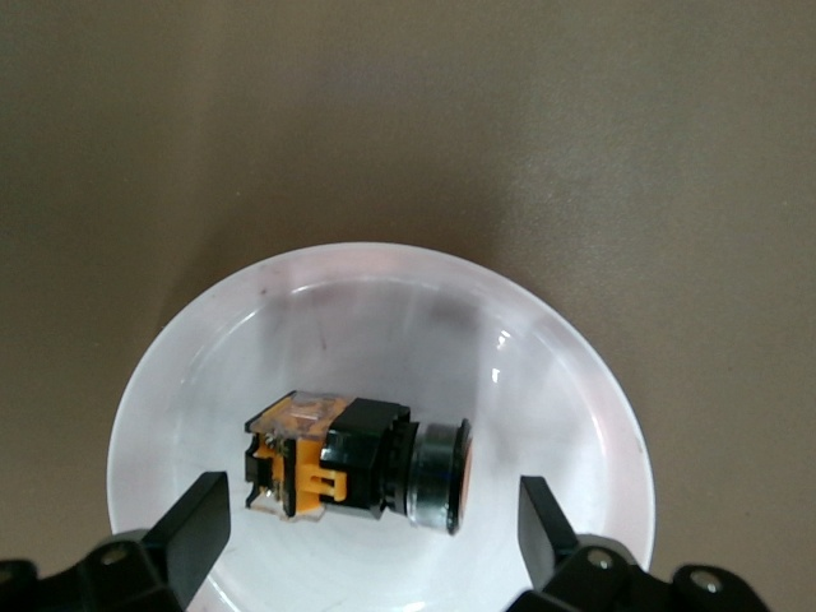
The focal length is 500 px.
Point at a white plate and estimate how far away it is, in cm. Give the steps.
Pixel: (417, 328)
Opposite edges: (114, 427), (638, 427)
Size in pixels = 638 - 114 = 524 px
Physical size ≈ 17.6 cm
Distance from the camera = focal length × physical size / size in pixels = 500 × 17.6 / 524 = 16.8 cm
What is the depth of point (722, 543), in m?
0.178
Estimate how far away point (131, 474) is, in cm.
17.7
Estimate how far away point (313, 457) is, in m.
0.147
